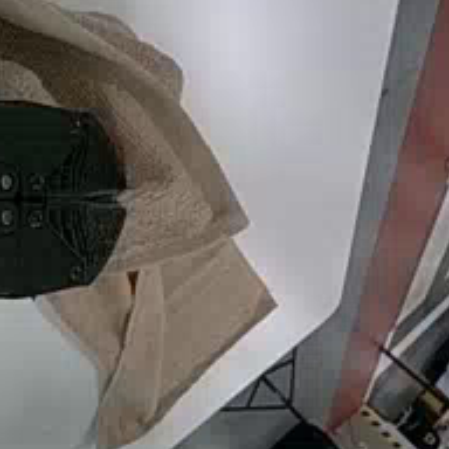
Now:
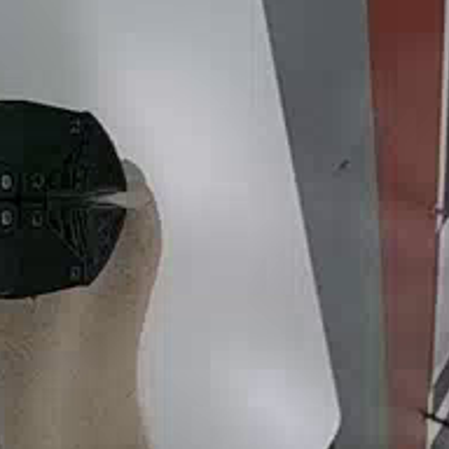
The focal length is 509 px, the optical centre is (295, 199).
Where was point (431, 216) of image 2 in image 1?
[446, 168]
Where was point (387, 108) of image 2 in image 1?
[440, 50]
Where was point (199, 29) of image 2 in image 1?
out of view
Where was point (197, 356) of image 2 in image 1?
[263, 198]
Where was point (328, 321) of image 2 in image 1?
hidden
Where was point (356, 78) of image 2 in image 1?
[422, 10]
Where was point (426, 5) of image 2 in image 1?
out of view
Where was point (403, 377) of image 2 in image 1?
[373, 310]
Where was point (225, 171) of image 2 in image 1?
[338, 41]
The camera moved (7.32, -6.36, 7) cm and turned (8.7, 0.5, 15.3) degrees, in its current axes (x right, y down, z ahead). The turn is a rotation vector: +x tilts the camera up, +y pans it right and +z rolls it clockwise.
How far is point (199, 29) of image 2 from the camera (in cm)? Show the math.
Match in image 1: out of view, so can't triangulate
Estimated depth ≈ 40.8 cm
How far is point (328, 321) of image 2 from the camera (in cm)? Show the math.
Match in image 1: hidden, so can't triangulate
Estimated depth ≈ 270.3 cm
